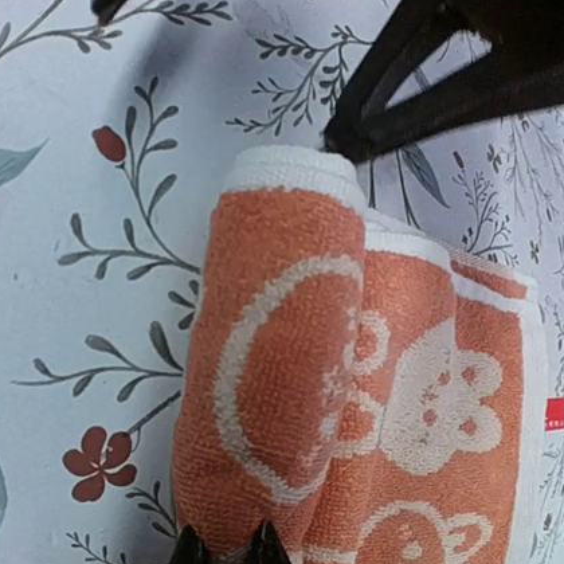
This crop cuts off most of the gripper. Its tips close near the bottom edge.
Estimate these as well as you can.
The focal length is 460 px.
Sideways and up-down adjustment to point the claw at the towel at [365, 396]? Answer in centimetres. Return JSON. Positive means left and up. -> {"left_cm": -3.3, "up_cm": 2.3}
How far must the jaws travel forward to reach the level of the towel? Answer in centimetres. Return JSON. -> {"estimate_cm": 2.3}
